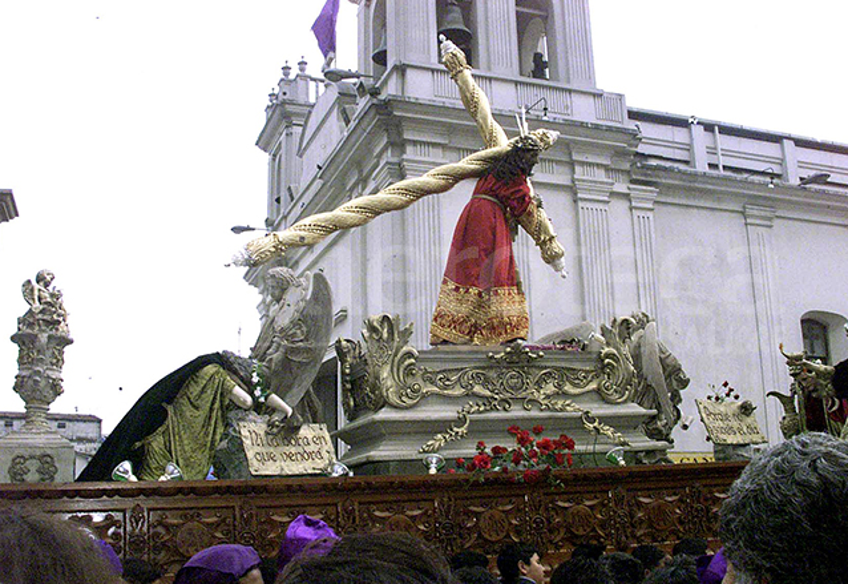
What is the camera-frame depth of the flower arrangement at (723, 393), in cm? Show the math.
Edges: (706, 398), (739, 394)
True size across the line of sight ≈ 35.7 cm
Size in the image = √((739 − 706)² + (398 − 394)²) = 33 px
Focal length ≈ 940 px
Distance = focal length × true size ÷ size in the image = 940 × 35.7 ÷ 33 = 1016.9 cm
